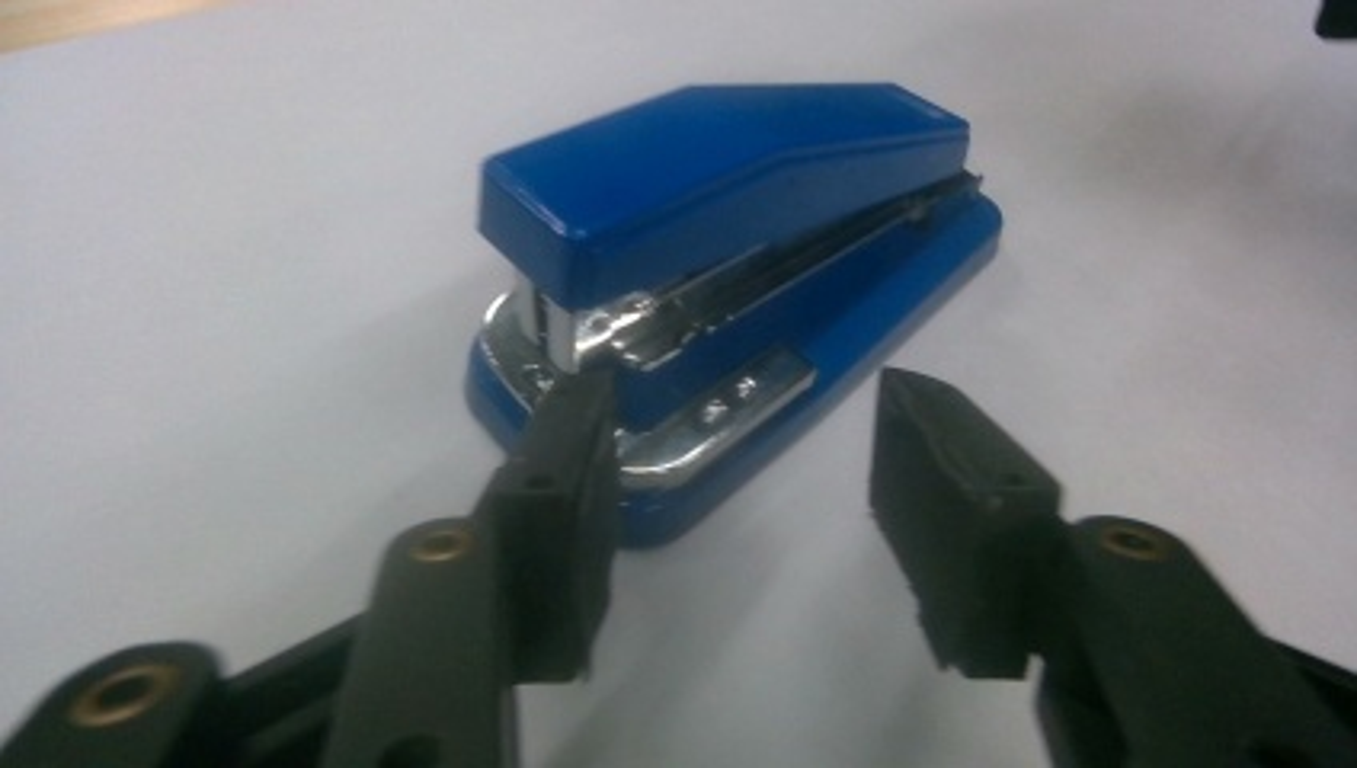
Whats the length of the stapler at <737, 228>
(a) 1.2 cm
(b) 10.9 cm
(c) 5.3 cm
(d) 2.5 cm
(b) 10.9 cm
The stapler at <737, 228> is how far from the camera?
(a) 2.5 cm
(b) 1.2 cm
(c) 11.0 cm
(d) 5.2 cm
(c) 11.0 cm
